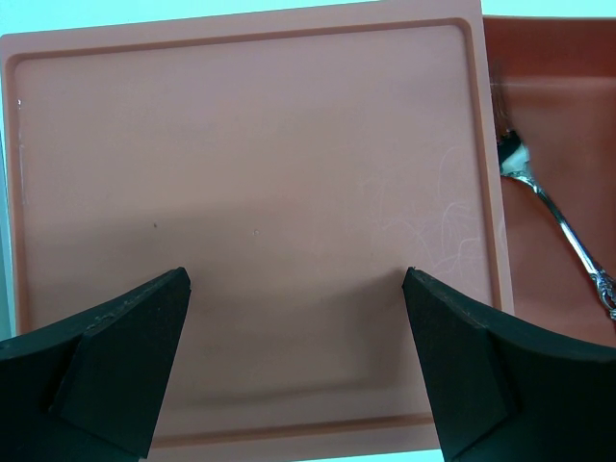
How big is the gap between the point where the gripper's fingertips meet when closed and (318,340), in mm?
27

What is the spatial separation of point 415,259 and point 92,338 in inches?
4.49

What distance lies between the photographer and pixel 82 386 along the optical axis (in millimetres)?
81

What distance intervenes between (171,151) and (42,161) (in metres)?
0.05

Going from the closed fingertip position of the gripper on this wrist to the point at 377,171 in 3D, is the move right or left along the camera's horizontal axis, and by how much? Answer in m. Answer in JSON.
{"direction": "right", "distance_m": 0.034}

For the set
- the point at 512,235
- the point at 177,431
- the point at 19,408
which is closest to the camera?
the point at 19,408

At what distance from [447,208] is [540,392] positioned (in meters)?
0.10

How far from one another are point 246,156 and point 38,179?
0.284 ft

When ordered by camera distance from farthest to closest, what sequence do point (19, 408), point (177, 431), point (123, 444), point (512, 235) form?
point (512, 235) → point (177, 431) → point (123, 444) → point (19, 408)

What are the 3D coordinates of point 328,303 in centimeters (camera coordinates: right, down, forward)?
(0.7, 2.9, 15.1)

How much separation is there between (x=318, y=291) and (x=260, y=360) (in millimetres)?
36

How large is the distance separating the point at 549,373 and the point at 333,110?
12.2 cm

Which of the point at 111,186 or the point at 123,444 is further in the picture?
the point at 111,186

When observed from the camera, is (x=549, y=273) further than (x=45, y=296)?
Yes

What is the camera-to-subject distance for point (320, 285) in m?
0.15

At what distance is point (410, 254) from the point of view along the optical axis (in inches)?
5.98

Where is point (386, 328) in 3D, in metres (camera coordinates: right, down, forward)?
(0.030, 0.039, 0.151)

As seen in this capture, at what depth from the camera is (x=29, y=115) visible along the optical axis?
155mm

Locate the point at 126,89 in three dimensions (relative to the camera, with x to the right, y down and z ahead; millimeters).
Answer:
(-76, -58, 155)

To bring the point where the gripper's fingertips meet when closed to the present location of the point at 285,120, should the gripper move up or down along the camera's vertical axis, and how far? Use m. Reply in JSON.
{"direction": "up", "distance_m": 0.064}

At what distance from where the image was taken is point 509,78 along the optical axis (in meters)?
0.23

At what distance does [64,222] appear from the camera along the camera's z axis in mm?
153

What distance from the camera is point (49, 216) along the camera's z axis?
153mm

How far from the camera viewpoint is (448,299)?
10.8cm

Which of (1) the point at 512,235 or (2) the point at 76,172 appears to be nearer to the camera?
(2) the point at 76,172

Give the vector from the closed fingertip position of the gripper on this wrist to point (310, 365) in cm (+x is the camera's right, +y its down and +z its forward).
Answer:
(0.6, 3.5, 0.1)

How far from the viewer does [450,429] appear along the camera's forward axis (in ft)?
0.34
